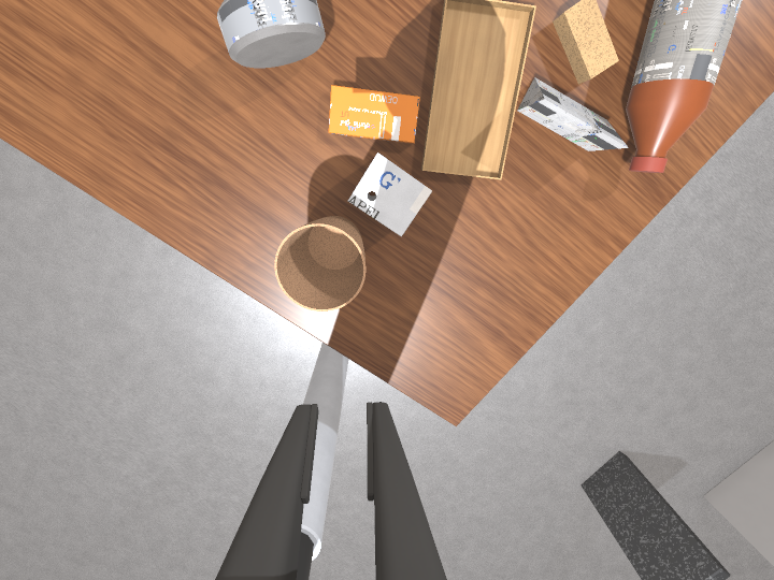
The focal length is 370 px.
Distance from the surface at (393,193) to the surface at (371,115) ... 9.0 cm
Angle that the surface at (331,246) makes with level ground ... 0°
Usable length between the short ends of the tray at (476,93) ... 15.4 cm
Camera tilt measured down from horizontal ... 72°
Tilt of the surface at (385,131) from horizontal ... 0°
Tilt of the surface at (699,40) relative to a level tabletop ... 16°
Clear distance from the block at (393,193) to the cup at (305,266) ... 1.9 cm
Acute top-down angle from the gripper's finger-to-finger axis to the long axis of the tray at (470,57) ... 84°
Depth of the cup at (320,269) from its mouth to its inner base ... 10.8 cm
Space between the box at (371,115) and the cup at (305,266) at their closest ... 8.3 cm
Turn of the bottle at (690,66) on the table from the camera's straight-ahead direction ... 10°
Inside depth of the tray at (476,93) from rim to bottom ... 1.1 cm
